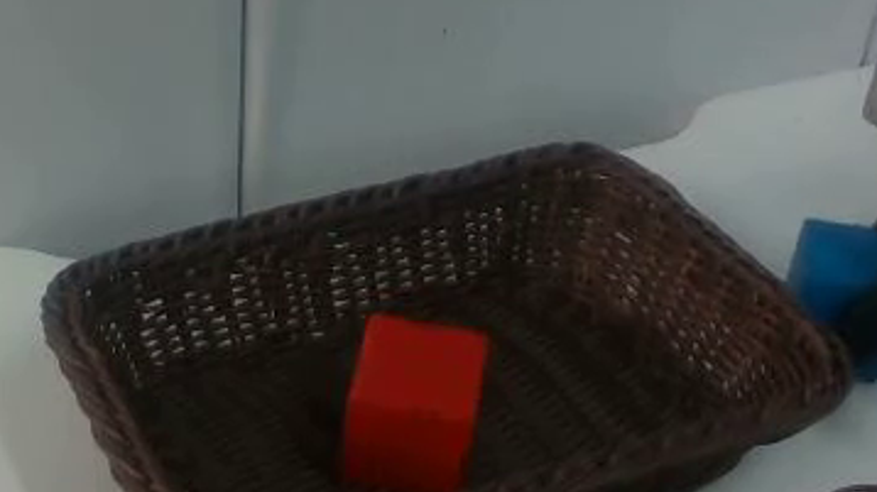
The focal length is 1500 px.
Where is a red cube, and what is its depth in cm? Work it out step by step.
Position in the image: (412, 402)
Opposite edges: (348, 396), (473, 418)
Apparent span = sqrt((473 - 348)**2 + (418 - 396)**2) = 127 px
True span ~ 4.7 cm
Depth = focal length * true span / apparent span = 1500 * 4.7 / 127 = 55.5 cm
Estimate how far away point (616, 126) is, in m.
0.854
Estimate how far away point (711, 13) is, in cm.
82.7
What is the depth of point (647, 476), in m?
0.550
